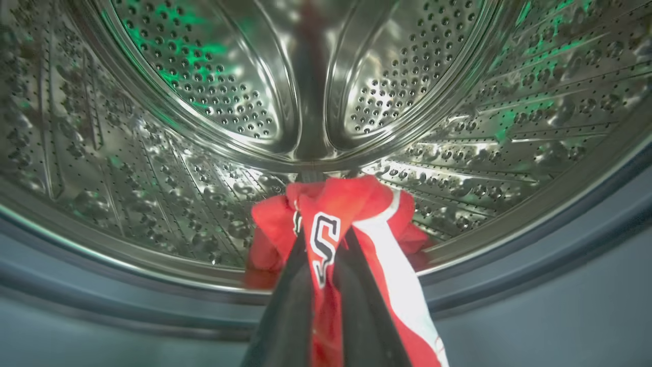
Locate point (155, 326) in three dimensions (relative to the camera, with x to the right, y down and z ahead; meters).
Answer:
(-0.106, 0.091, 0.148)

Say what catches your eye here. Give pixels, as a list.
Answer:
- steel drum (204, 101)

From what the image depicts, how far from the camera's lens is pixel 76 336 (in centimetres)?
11.9

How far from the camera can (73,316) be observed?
0.123 m

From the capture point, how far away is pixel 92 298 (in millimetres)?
134

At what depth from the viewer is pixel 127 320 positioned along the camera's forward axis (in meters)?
0.142

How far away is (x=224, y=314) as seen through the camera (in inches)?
6.33

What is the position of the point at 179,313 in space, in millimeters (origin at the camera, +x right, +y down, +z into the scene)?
(-96, 88, 157)

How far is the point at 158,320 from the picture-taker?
0.150 meters

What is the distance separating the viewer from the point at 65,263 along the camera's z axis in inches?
5.19

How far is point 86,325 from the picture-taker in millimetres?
126
